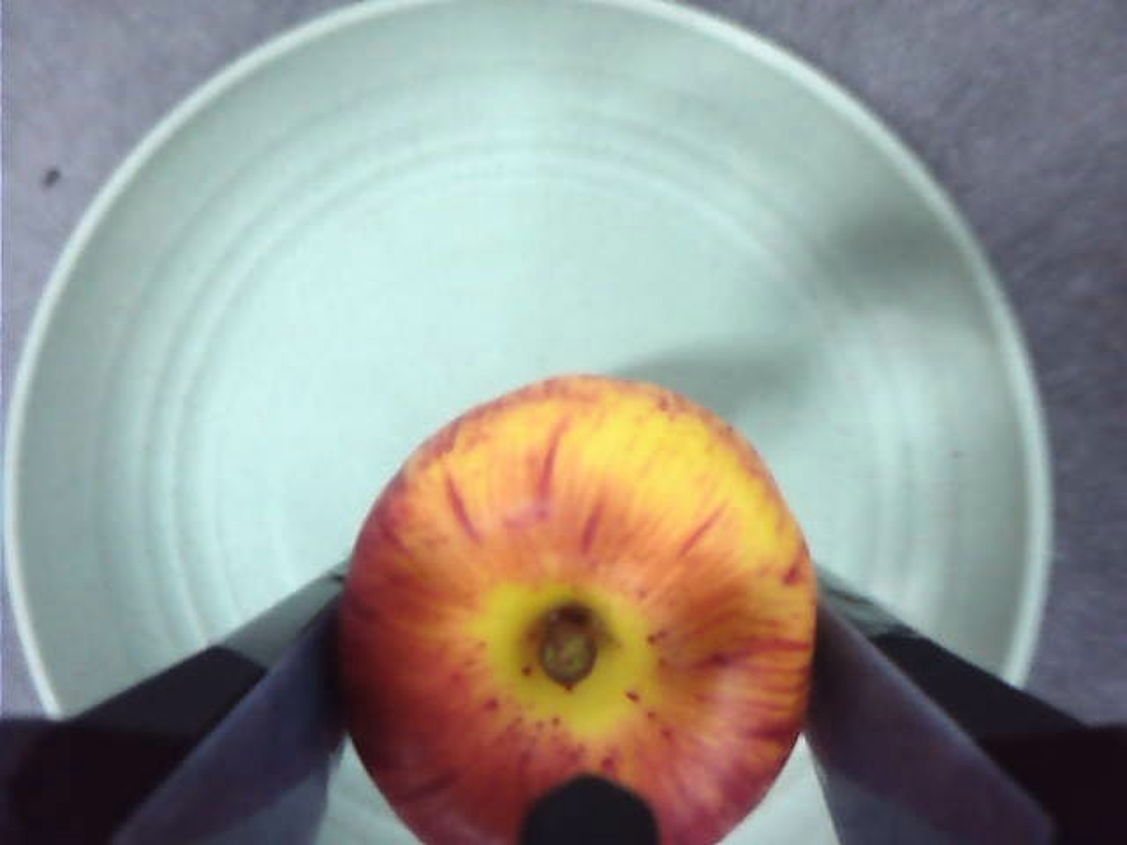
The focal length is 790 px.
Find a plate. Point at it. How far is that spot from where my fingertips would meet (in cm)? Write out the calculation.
Where the fingertips would meet: pixel (576, 573), depth ≈ 13.4 cm
Plate: pixel (529, 213), depth ≈ 17.5 cm
Forward = object depth − fingertip depth = 17.5 − 13.4 = 4.1 cm
Right of the fingertips ≈ -1.1 cm
Down from the fingertips ≈ -7.1 cm
Straight-line distance = √(forward² + right² + down²) = √(4.1² + (-1.1)² + (-7.1)²) = 8.3 cm
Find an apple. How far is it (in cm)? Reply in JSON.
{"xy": [578, 601], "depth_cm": 9.5}
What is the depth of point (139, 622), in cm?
17.9
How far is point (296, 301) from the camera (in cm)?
17.8
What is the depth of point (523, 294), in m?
0.175
